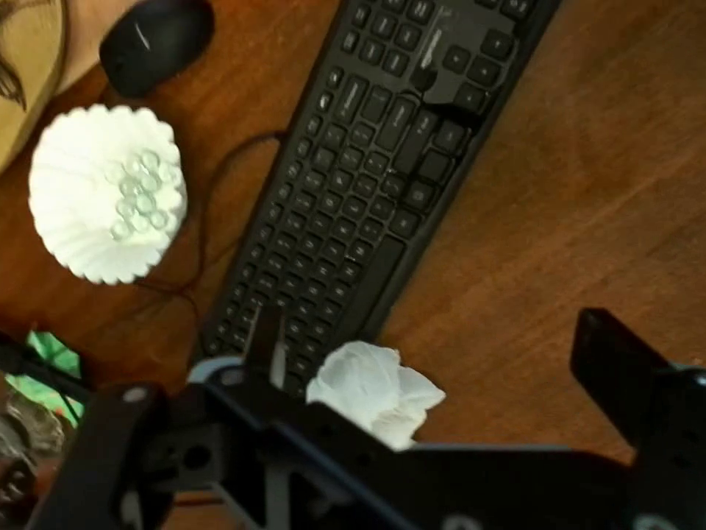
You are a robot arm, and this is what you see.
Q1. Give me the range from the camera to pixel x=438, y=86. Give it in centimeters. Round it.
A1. 39

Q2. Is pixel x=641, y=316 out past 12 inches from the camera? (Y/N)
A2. Y

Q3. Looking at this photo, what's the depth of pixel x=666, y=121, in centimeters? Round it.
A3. 37

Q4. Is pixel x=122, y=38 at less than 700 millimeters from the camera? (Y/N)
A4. Y

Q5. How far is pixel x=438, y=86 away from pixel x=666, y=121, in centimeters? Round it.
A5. 15

